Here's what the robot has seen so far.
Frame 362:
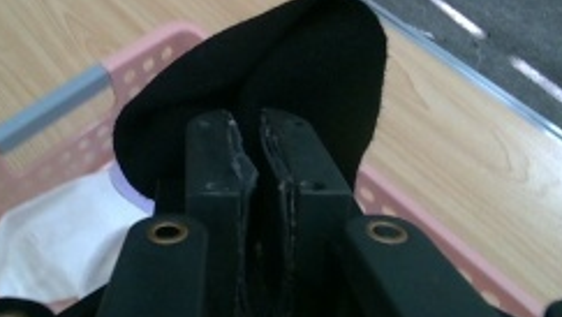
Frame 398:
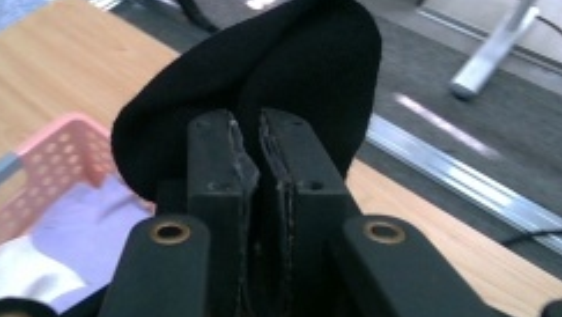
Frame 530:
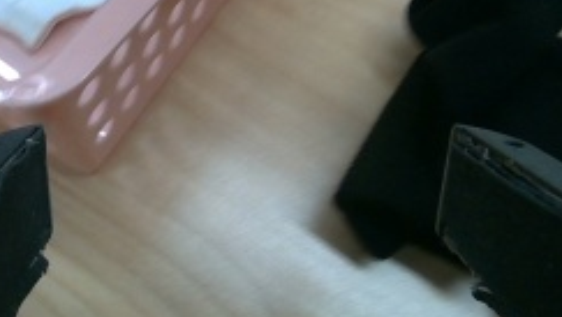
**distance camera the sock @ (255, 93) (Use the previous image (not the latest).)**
roughly 109 millimeters

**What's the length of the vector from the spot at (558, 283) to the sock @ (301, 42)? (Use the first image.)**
roughly 306 millimeters

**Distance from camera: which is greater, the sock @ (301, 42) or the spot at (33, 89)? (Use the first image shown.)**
the spot at (33, 89)

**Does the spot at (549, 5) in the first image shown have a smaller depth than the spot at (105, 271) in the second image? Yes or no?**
no

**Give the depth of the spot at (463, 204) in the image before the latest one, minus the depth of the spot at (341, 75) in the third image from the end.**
1148 millimeters

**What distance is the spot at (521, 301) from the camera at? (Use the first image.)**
roughly 255 millimeters

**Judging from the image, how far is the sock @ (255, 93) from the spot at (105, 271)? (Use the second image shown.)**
roughly 347 millimeters

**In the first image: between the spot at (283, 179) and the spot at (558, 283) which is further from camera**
the spot at (558, 283)

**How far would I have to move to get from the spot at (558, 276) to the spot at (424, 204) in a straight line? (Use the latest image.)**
roughly 115 millimeters

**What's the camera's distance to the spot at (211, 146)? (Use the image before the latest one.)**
roughly 91 millimeters

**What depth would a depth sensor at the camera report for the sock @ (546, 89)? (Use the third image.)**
roughly 209 millimeters

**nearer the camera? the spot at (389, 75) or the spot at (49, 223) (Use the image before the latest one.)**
the spot at (49, 223)

